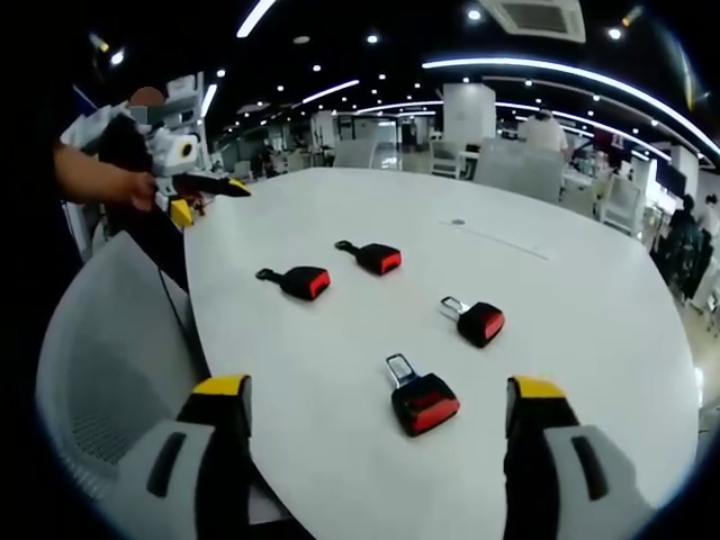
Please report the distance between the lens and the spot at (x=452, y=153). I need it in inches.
It's 110.9 inches away.

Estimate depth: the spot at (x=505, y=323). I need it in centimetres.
Approximately 27.4 centimetres.

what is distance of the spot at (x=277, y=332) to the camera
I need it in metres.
I'd estimate 0.292 metres.

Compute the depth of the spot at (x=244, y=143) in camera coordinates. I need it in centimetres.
That's 521.6 centimetres.

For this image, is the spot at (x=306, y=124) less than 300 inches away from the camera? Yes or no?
Yes

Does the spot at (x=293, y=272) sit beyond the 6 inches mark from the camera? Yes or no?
Yes

